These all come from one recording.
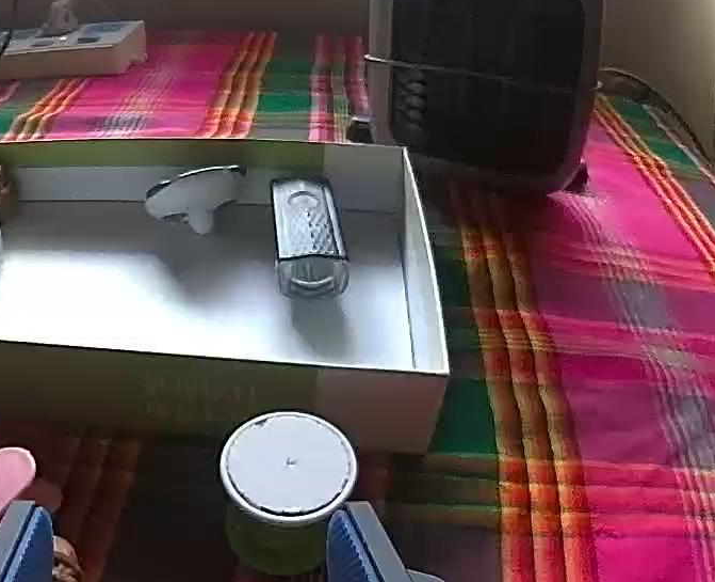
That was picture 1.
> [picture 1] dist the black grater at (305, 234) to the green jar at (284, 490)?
I get 4.8in.
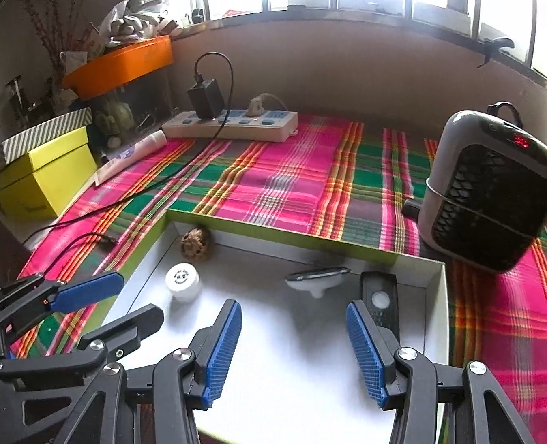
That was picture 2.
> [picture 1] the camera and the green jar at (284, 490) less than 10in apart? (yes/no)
yes
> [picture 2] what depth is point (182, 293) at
I'd say 6.9in.
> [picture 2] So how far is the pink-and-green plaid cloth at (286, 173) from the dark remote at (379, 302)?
Best guess: 7.8in.
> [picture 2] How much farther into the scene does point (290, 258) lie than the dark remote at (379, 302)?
About 2.1in further away.
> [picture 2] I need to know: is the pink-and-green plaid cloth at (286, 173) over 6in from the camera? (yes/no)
yes
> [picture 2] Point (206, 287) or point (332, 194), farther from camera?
Looks like point (332, 194).
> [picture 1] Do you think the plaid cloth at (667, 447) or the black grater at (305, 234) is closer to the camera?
The closer one is the plaid cloth.
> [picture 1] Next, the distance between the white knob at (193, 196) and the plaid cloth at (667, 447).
I'd say 8.4in.
